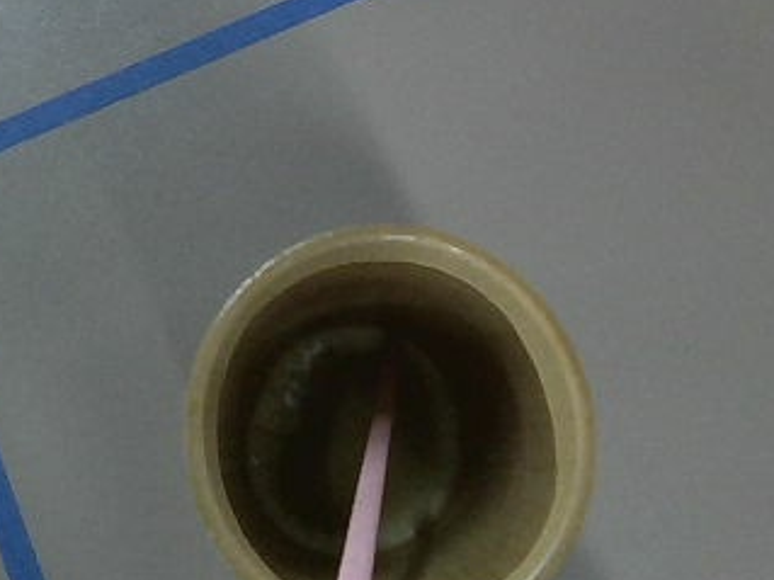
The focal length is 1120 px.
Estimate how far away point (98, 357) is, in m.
0.352
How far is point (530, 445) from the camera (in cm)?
25.0
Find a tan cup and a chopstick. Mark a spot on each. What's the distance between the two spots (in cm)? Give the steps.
Tan cup: pixel (525, 357), depth ≈ 23.7 cm
Chopstick: pixel (362, 556), depth ≈ 22.7 cm
Offset in the image plane ≈ 5.2 cm
Depth offset = 23.7 − 22.7 = 1.0 cm
Distance = √(offset in the image plane² + depth offset²) = √(5.2² + 1.0²) = 5.3 cm
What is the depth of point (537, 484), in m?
0.235
